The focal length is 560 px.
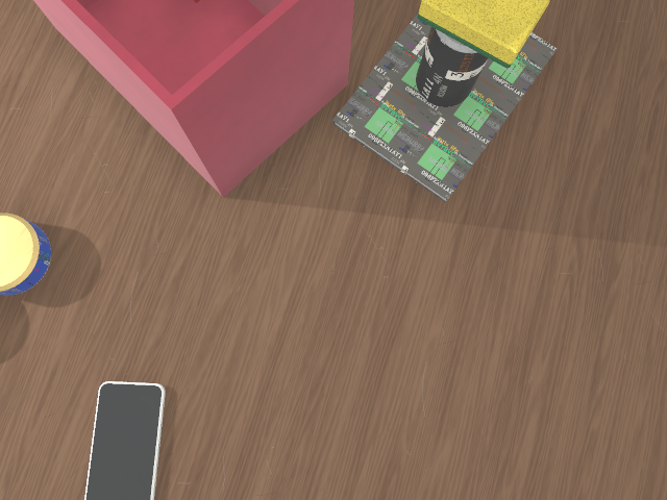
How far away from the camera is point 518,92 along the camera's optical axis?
2.145ft

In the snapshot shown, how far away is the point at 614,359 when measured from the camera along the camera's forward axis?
60.3 cm

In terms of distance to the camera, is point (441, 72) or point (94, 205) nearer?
point (441, 72)

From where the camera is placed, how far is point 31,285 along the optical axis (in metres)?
0.602

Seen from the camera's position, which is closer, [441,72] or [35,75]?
[441,72]

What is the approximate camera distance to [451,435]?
22.99 inches

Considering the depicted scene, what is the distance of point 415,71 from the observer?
25.88 inches

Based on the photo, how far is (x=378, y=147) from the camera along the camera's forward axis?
2.090 ft

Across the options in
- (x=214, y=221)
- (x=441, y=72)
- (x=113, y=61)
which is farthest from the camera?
(x=214, y=221)

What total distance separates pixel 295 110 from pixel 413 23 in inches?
7.68

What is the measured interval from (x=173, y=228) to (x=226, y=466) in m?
0.261

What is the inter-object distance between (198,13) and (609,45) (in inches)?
19.76

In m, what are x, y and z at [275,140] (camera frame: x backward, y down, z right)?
(-0.623, -0.123, -0.065)

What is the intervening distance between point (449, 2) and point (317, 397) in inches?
16.06

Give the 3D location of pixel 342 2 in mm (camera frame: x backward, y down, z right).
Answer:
(-498, -221, 8)

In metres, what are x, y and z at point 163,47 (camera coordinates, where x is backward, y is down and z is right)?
(-0.669, -0.243, -0.204)

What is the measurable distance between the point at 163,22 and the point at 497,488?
649mm

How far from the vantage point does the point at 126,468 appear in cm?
56.5

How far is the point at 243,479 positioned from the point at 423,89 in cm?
46.4

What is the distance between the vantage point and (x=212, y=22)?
0.677m

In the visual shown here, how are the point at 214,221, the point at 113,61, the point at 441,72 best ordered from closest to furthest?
the point at 113,61, the point at 441,72, the point at 214,221

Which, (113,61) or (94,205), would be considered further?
(94,205)

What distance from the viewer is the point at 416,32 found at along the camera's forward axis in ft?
2.191
